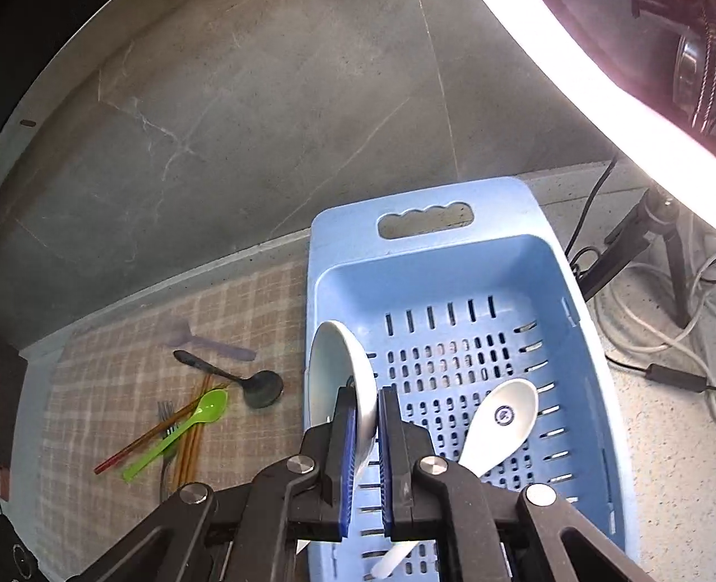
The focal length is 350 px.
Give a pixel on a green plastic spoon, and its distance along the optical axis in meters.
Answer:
(197, 417), 0.267 meters

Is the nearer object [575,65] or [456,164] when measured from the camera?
[575,65]

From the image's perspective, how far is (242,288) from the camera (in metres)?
0.342

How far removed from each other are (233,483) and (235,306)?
0.562ft

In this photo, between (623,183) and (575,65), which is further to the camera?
(623,183)

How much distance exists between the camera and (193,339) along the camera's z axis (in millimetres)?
328

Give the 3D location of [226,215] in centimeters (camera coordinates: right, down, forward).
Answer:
(-15.7, -9.1, 38.7)

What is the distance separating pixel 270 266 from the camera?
13.71 inches

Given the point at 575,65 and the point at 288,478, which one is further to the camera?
the point at 575,65

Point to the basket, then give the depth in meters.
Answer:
(583, 311), 0.176 meters

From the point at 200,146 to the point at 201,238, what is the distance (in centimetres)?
14.0

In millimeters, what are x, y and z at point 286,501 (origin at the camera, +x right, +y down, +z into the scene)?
(-16, 46, 64)

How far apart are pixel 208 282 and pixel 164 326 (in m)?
0.111

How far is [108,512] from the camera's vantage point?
0.242 meters

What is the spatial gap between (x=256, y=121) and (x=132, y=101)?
132 millimetres

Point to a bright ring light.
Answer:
[585,63]

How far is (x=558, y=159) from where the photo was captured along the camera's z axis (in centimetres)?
33.2

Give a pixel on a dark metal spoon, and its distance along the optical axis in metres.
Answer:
(253, 383), 0.273 metres

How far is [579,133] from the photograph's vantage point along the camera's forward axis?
0.983 ft

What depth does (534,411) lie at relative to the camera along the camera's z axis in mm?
201

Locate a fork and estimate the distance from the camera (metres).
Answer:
(171, 430), 0.275 metres

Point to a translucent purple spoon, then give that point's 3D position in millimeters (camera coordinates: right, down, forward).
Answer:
(197, 341), at (-164, 50, 323)

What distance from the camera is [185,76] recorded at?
239 millimetres
